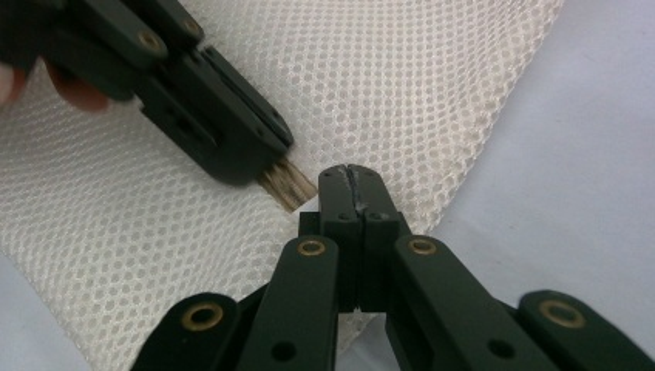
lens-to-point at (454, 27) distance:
5.0 inches
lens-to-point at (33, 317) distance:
4.8 inches
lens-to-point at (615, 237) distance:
3.9 inches
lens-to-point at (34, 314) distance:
4.8 inches
